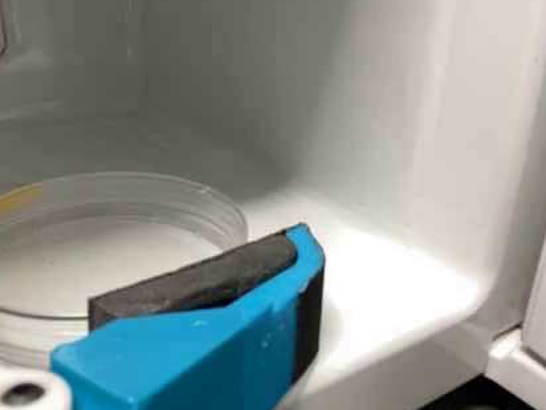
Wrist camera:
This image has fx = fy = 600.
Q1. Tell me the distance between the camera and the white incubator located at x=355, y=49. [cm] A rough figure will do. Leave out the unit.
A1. 22

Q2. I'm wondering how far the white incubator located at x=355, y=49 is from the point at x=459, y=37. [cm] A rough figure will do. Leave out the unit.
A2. 4

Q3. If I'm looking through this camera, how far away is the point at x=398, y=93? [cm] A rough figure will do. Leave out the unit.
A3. 20

